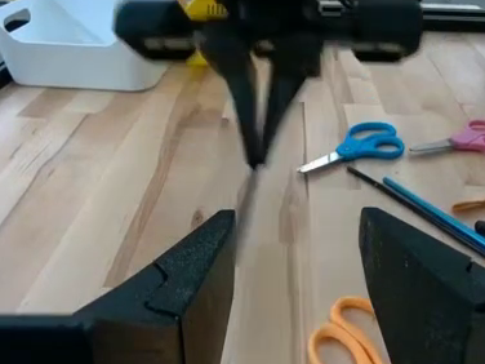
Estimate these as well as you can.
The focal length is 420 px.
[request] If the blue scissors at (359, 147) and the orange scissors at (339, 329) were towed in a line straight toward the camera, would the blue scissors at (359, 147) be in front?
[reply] No
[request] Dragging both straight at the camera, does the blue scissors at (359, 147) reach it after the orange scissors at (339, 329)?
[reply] Yes
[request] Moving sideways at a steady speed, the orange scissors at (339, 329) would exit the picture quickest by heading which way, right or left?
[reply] Right
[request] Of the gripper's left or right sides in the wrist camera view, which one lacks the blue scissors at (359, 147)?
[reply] Left
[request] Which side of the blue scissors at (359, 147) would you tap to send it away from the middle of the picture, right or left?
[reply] Left
